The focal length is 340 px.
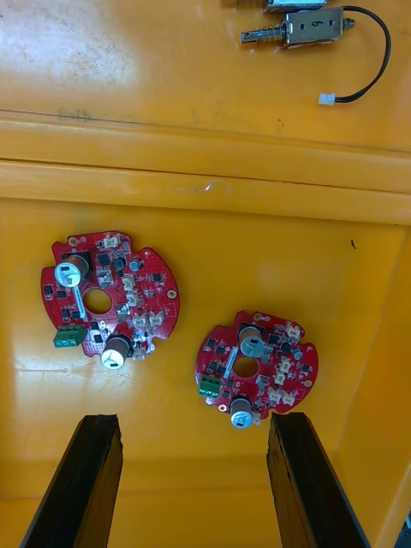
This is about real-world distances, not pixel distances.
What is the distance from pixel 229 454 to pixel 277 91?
0.29m

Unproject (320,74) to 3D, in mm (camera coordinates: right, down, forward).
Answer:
(72, -112, 195)

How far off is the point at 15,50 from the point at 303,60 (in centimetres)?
15.8

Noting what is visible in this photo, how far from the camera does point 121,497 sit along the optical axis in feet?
0.98

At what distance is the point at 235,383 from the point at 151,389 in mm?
66

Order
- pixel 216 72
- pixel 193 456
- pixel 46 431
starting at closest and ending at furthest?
1. pixel 216 72
2. pixel 46 431
3. pixel 193 456

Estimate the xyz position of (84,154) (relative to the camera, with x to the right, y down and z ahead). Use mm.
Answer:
(-46, -45, 137)

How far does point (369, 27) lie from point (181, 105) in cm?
11.6

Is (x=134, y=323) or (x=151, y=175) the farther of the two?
(x=134, y=323)

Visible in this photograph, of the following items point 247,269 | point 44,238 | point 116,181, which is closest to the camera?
point 116,181

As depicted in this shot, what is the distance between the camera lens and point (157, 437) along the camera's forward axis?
11.10 inches

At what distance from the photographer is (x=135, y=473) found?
0.29m

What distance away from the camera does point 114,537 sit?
0.28 meters

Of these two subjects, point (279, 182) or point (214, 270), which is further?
point (214, 270)

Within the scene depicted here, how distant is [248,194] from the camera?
0.15 m

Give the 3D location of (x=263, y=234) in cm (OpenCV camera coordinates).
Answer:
(4.4, -2.1, 22.6)

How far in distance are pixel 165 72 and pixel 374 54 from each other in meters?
0.12

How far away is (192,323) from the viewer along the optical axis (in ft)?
0.80

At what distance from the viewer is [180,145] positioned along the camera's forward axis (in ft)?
0.46

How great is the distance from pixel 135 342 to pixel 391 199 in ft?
0.57

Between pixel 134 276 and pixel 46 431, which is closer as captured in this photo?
pixel 134 276

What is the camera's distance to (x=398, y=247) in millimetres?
241

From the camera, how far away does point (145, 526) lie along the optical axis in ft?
0.93
